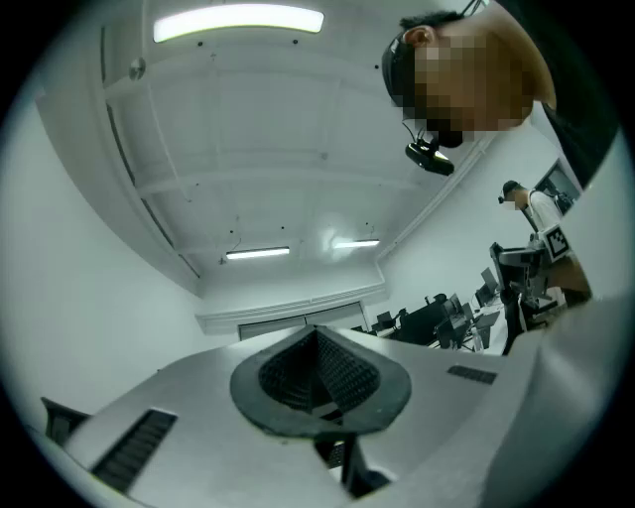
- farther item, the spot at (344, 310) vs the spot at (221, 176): spot at (344, 310)
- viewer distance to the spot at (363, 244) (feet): 11
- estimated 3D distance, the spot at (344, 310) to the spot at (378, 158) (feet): 14
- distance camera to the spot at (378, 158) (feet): 8
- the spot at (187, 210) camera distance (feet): 7
